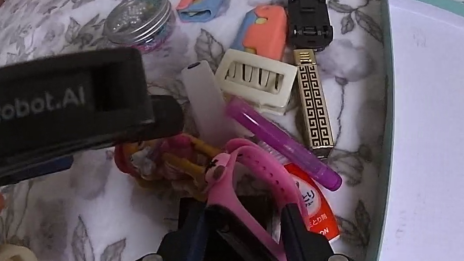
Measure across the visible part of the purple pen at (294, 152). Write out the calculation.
Physical span: about 8.1 cm
Edge pixels: (228, 102), (339, 186)
Apparent span = sqrt((339 - 228)^2 + (186 - 102)^2) = 139 px
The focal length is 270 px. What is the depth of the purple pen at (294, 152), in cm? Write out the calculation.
Depth = focal length * physical span / apparent span = 270 * 8.1 / 139 = 15.7 cm
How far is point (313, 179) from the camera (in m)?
0.156
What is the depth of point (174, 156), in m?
0.144
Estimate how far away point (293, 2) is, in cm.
21.2
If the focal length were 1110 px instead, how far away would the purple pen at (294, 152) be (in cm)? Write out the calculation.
Depth = focal length * physical span / apparent span = 1110 * 8.1 / 139 = 64.7 cm
